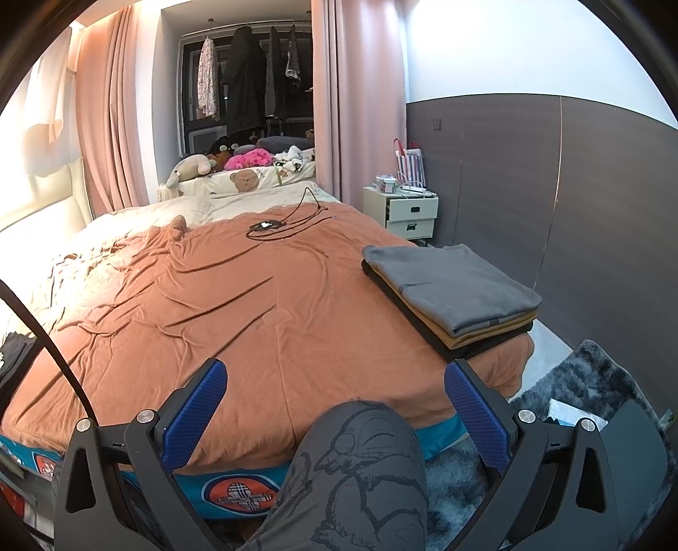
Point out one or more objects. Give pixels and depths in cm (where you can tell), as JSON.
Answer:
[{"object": "black cable", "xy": [289, 220]}, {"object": "grey-printed knee", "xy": [359, 461], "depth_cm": 17.4}]

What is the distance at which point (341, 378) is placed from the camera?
34.1cm

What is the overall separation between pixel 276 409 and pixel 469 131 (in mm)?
1753

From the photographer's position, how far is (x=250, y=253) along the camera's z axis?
2.371ft

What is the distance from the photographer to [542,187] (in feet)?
3.349

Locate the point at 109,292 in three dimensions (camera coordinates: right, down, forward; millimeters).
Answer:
(-656, 23, 555)

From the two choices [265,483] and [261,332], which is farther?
[261,332]

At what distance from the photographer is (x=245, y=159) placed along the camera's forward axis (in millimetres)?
1780

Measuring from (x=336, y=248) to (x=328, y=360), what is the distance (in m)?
0.413

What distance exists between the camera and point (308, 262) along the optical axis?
2.143ft

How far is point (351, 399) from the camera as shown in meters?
0.310

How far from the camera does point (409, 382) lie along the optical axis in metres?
0.333

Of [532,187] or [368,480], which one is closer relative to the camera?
[368,480]

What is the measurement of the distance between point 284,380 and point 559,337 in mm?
1404

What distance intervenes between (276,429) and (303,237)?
0.621 metres

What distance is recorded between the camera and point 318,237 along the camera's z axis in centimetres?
80.3

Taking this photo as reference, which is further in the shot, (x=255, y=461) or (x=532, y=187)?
(x=532, y=187)

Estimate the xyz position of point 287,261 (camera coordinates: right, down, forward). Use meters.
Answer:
(-0.126, -0.057, 0.664)
